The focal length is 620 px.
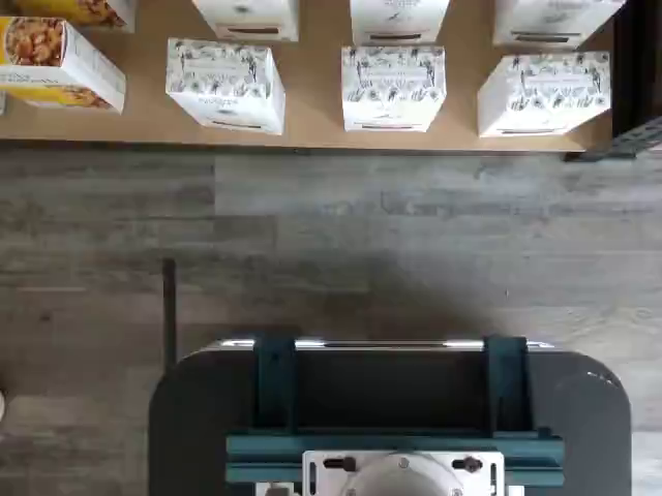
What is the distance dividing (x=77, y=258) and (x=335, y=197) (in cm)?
42.8

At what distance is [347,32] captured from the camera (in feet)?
3.056

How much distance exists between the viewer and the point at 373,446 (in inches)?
22.87

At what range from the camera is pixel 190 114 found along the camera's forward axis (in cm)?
85.2

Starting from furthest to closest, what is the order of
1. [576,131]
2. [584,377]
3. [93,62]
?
[576,131] → [93,62] → [584,377]

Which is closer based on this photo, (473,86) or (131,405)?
(473,86)

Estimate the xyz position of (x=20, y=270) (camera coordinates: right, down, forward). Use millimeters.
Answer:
(-515, 18, 1012)

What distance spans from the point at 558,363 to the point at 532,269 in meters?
0.368

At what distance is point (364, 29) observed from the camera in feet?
2.853

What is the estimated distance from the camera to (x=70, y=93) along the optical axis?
2.780 ft

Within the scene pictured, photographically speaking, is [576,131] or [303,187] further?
[303,187]

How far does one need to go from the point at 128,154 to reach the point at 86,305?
25.2 centimetres

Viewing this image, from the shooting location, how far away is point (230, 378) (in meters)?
0.660

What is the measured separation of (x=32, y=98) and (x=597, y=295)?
889 millimetres

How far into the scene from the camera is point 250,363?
65.8 centimetres

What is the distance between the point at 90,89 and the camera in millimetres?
823

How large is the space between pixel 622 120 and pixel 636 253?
0.222m

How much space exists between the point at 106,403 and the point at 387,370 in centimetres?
57.0

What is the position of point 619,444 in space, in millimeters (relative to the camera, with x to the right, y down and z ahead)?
(286, 190, 644)

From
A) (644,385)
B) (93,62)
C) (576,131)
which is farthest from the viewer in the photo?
(644,385)

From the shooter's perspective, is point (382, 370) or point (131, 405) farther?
point (131, 405)

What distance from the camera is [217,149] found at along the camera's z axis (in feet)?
3.299

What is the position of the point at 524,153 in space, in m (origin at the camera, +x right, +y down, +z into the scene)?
(0.293, -0.168, 0.991)
